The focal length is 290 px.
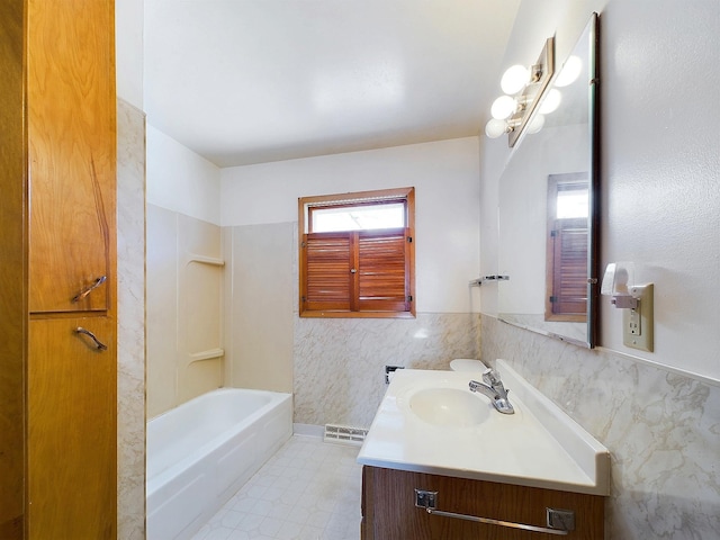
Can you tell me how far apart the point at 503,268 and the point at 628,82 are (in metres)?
1.00

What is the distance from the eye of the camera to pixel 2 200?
66 cm

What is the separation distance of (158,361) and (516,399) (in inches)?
90.6

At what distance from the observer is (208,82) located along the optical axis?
168 centimetres

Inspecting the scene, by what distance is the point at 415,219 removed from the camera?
235 centimetres

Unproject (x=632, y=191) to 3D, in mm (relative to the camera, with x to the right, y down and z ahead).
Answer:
(536, -154, 567)

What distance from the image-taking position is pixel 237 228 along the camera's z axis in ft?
8.96

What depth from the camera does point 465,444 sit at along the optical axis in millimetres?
855

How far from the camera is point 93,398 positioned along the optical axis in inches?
32.3

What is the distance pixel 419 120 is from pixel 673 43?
1738 mm

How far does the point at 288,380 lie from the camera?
8.43 feet

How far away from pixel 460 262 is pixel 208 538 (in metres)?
2.28

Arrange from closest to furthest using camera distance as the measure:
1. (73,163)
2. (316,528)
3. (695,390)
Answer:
(695,390)
(73,163)
(316,528)

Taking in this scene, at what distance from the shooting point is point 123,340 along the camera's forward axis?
995 millimetres

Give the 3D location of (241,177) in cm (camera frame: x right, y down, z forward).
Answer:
(-113, -89, 275)

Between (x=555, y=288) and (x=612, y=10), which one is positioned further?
(x=555, y=288)

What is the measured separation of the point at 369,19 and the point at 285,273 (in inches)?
74.6

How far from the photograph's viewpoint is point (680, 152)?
46cm

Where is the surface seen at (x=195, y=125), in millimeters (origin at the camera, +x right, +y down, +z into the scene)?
(-1194, -1047, 2088)

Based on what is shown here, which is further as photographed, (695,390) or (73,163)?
(73,163)

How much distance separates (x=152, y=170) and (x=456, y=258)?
236cm

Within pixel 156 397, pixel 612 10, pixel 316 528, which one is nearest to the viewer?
pixel 612 10

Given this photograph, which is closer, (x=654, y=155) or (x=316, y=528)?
(x=654, y=155)
